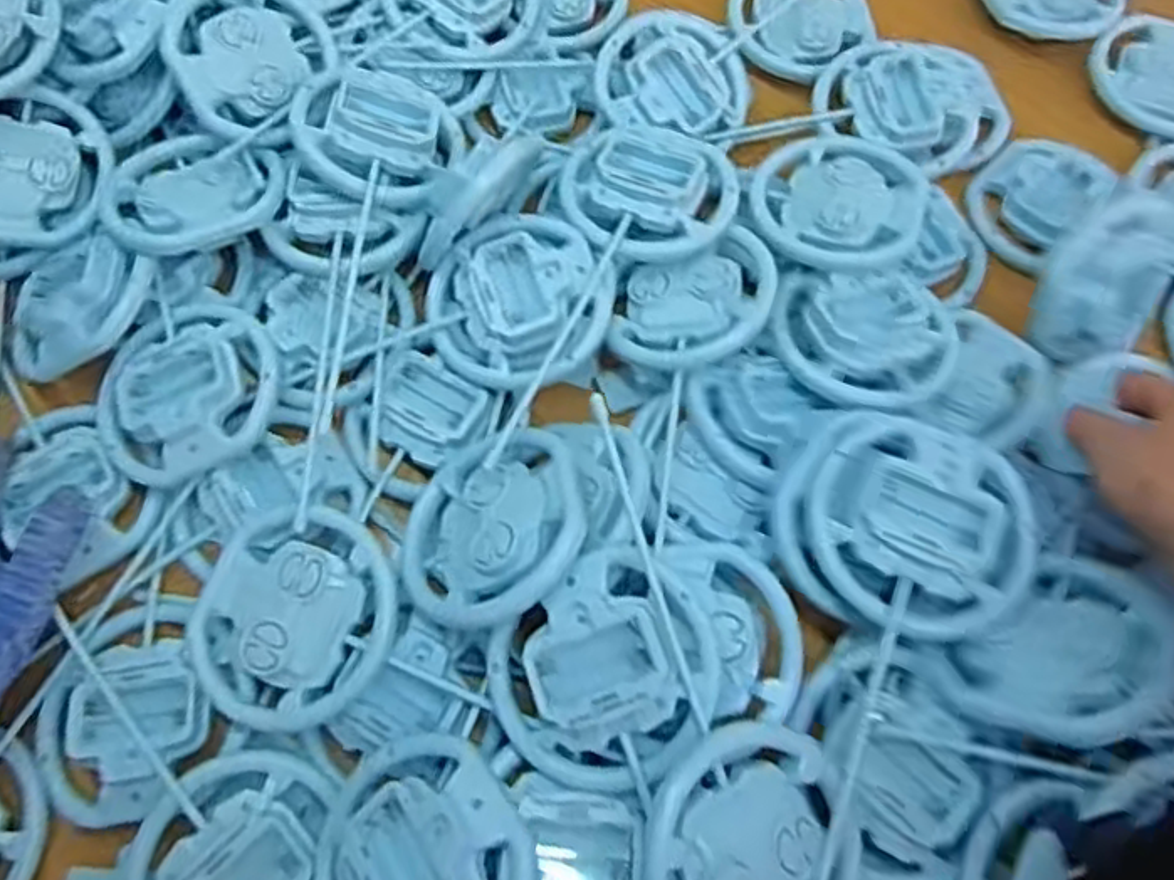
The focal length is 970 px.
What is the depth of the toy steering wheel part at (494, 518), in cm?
47.3
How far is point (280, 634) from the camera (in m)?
0.461
